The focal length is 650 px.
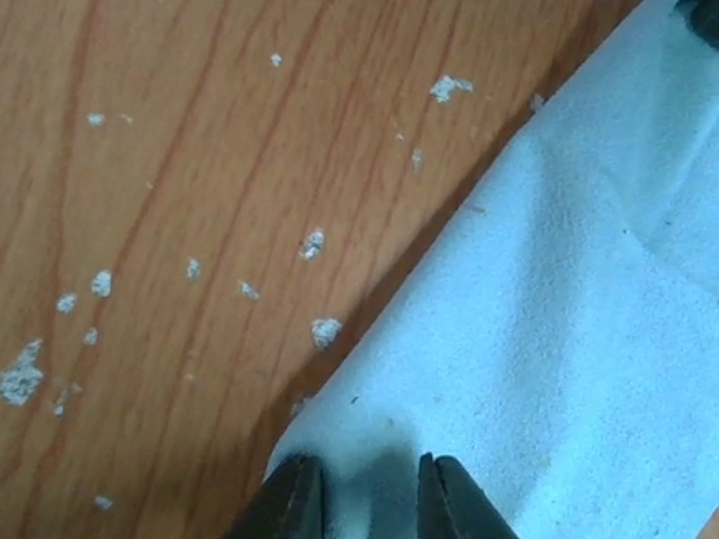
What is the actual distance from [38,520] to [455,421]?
0.062m

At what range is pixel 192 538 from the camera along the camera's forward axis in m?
0.094

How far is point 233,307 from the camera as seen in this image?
3.84 inches

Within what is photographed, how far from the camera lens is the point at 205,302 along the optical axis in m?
0.097

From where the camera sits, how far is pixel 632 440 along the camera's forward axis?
0.113 meters

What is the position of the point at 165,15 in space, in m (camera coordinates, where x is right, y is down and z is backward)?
(-0.030, -0.039, -0.098)

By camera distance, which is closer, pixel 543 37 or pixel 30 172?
pixel 30 172

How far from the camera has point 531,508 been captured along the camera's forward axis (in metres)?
0.106

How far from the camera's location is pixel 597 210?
0.111m

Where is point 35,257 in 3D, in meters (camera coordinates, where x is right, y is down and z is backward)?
(-0.046, -0.002, -0.091)

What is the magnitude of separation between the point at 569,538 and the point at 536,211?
0.181 feet

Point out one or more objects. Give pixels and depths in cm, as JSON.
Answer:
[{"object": "cloth", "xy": [614, 360], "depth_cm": 11.3}]

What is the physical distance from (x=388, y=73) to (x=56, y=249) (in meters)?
0.058

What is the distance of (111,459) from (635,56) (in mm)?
109

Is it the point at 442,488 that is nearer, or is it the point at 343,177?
the point at 442,488

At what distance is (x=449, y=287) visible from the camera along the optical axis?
10.3 centimetres

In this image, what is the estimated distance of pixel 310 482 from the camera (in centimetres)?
8.6
